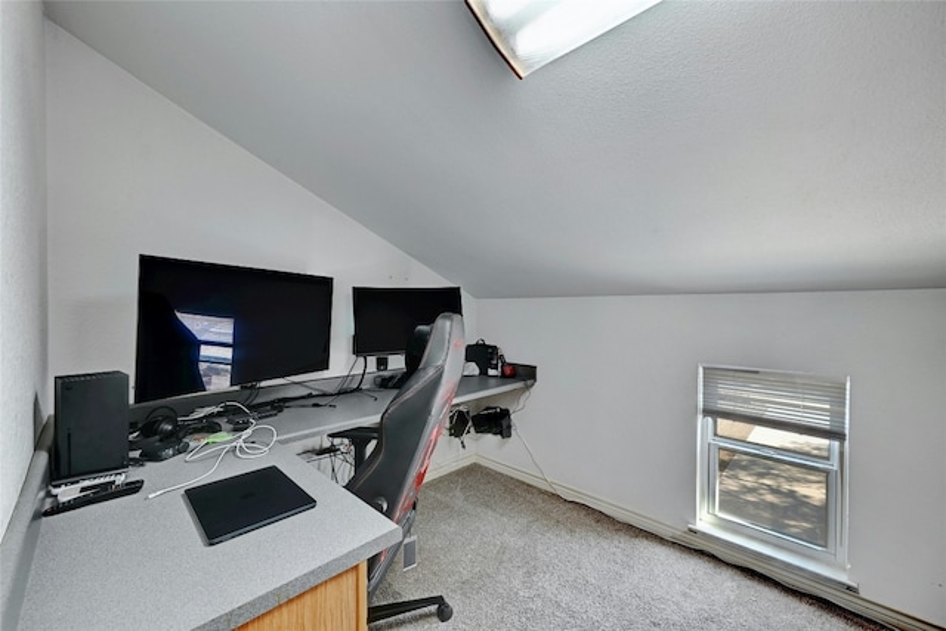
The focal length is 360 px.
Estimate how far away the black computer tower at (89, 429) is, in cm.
99.3
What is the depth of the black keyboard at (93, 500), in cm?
92.2
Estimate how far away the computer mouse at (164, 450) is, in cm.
119.9
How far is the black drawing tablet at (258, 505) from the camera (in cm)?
89.0
